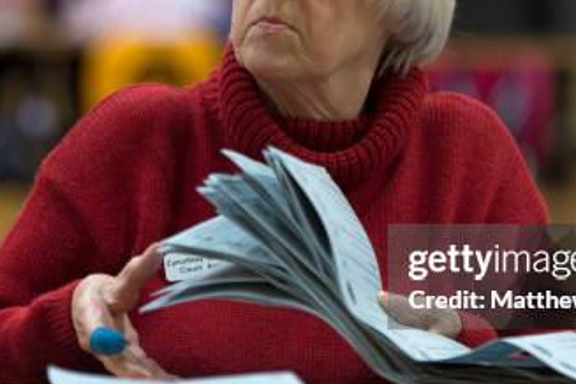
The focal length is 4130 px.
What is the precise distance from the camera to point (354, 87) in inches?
199

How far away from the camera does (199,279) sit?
3.92 m

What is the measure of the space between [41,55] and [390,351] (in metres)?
19.6

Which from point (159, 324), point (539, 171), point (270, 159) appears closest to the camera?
point (270, 159)

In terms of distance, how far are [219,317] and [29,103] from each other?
60.2 ft

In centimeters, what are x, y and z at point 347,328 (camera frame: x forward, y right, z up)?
(393, 6, -13)

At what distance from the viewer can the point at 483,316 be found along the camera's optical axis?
408 centimetres

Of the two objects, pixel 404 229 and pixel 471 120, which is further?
pixel 471 120

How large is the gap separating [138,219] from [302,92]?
10.0 inches

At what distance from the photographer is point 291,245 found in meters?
3.89

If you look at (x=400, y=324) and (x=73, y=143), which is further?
(x=73, y=143)

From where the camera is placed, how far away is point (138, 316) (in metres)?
4.61

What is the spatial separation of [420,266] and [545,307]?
5.1 inches

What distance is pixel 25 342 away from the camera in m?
4.57

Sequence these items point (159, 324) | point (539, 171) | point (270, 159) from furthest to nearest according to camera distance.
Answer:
point (539, 171), point (159, 324), point (270, 159)

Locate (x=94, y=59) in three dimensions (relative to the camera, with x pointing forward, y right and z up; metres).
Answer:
(21.68, -1.02, 0.70)

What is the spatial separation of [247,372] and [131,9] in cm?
1763

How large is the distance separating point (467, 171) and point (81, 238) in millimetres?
487

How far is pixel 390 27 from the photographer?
502cm

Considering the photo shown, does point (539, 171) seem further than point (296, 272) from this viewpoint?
Yes

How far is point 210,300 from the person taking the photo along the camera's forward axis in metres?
4.62

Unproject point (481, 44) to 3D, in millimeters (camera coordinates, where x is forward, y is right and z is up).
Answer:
(22540, 1058, 803)

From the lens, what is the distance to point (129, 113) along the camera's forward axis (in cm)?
500
